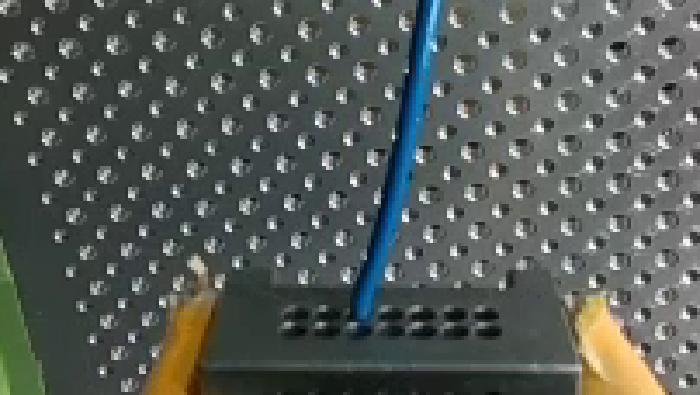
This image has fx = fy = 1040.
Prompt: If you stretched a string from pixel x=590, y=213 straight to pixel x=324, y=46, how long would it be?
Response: Approx. 0.135 m.

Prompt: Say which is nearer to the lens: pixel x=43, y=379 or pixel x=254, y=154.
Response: Pixel x=254, y=154.

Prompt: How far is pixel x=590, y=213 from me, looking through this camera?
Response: Approx. 0.446 m.

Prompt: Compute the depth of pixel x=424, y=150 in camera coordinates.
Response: Approx. 0.438 m.

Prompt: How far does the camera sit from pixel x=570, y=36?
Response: Approx. 0.405 m.

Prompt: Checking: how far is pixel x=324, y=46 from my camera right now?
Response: Approx. 0.418 m.

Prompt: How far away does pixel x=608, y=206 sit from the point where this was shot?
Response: Approx. 0.443 m.

